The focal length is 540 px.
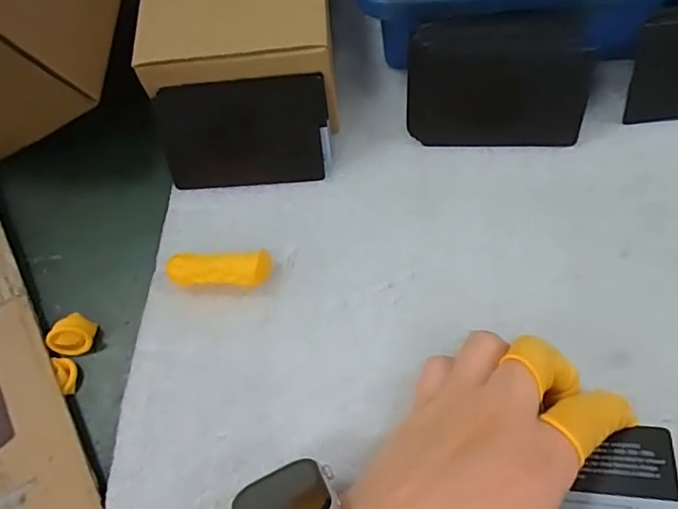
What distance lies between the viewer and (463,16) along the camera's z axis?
27.6 centimetres

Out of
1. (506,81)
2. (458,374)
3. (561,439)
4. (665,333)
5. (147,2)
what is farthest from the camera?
(147,2)

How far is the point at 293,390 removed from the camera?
255 mm

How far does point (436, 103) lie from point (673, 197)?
0.13 meters

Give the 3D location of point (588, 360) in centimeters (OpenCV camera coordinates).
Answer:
(11.5, 4.9, 24.8)

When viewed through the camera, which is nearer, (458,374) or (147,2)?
(458,374)

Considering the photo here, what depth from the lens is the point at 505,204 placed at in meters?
0.29

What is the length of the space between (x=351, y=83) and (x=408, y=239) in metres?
0.11

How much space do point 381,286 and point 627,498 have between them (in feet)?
0.44

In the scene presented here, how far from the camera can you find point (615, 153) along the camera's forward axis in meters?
0.29

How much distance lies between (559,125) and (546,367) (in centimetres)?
14.5

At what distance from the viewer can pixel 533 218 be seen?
0.929 feet

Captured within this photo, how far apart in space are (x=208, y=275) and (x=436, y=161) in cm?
13.9

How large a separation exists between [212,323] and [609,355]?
0.618 ft

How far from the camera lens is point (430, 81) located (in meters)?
0.29

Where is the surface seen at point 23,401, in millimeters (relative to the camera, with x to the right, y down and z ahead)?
(-149, 69, 254)

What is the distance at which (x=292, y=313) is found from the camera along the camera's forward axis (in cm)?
26.9

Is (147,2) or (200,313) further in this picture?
(147,2)

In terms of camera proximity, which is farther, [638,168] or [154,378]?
[638,168]

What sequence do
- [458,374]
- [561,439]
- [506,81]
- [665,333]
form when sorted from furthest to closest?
1. [506,81]
2. [665,333]
3. [458,374]
4. [561,439]

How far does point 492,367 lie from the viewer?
21.8 cm

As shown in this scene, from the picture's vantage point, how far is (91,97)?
0.923 feet

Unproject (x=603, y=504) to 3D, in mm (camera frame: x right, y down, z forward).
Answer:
(103, 97, 209)
